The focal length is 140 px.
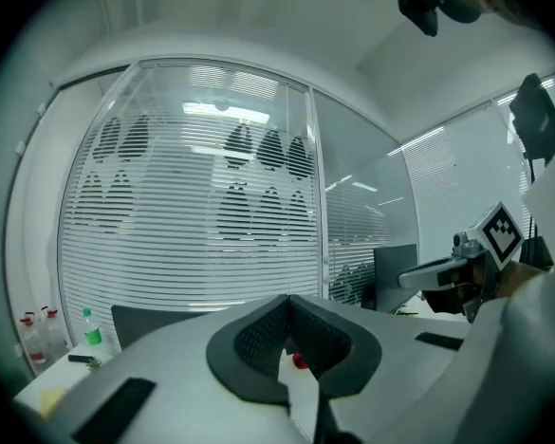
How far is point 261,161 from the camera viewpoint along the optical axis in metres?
0.64

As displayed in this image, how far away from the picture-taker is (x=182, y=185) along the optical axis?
506 millimetres

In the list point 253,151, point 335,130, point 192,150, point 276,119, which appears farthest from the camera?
point 335,130

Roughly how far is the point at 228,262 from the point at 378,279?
25.67 inches

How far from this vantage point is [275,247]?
0.60 metres

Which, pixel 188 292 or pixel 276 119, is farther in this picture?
pixel 276 119

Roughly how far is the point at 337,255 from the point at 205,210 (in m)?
0.65

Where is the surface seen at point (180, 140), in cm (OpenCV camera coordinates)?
(-42.3, -35.4, 51.6)

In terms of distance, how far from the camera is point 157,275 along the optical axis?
16.56 inches

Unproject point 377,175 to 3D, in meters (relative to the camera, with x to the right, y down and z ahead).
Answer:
(0.748, -0.362, 0.918)

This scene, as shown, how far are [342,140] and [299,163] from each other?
0.42 meters

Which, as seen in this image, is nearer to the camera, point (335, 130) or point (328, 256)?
point (328, 256)

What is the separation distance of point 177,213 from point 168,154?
0.27 metres

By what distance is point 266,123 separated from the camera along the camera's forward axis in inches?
26.46

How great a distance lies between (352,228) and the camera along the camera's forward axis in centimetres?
75.2

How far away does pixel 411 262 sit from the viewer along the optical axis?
2.285ft

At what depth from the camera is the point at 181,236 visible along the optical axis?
18.89 inches

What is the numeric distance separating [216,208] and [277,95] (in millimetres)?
784

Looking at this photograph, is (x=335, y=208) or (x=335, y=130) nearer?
(x=335, y=208)

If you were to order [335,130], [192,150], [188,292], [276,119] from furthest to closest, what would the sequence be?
[335,130] → [276,119] → [192,150] → [188,292]

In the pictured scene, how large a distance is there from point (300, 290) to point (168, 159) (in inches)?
31.42

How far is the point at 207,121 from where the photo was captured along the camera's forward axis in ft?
1.85

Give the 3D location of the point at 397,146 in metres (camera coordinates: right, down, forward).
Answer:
(1.332, -0.862, 1.196)
